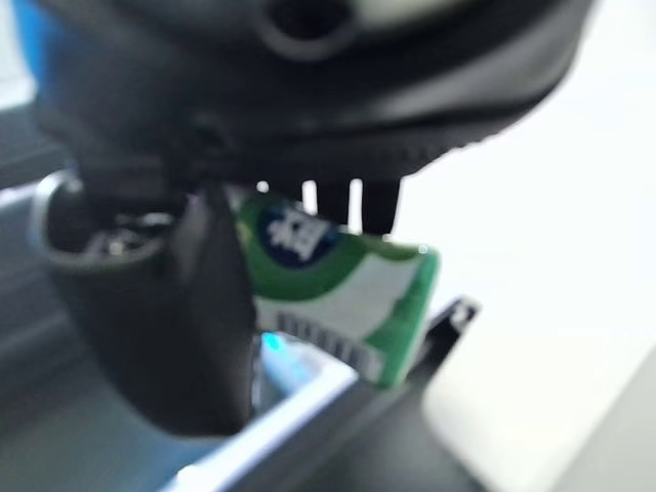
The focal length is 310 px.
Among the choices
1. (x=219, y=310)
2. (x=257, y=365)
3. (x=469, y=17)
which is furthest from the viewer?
(x=257, y=365)

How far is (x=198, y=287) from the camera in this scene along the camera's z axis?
0.067 metres

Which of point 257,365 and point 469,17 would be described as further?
point 257,365

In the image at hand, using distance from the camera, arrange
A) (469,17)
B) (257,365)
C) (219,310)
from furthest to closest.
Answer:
(257,365) > (219,310) > (469,17)

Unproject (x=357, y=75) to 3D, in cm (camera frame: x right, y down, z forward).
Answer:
(0.5, -2.9, 4.9)

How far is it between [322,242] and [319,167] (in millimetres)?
36

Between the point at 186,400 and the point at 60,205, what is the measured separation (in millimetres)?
52

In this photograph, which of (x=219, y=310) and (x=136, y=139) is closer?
(x=136, y=139)

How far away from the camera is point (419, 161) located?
0.064 metres

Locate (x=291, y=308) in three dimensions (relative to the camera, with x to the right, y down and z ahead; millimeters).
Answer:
(-11, 16, 97)

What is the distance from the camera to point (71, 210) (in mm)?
60

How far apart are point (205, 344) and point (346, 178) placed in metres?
0.052

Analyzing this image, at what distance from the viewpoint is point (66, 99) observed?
48 millimetres

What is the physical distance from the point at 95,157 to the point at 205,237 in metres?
0.023

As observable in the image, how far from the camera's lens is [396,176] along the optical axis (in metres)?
0.068

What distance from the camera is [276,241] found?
9.8 cm

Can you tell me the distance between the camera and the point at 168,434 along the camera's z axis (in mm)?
87

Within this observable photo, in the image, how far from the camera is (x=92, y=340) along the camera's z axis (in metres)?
0.066

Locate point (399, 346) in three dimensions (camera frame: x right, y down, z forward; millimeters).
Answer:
(21, 27, 91)

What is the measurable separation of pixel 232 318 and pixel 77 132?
0.050 metres

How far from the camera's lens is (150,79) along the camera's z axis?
0.047m

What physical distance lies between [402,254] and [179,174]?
0.065m

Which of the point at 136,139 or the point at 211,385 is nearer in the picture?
the point at 136,139
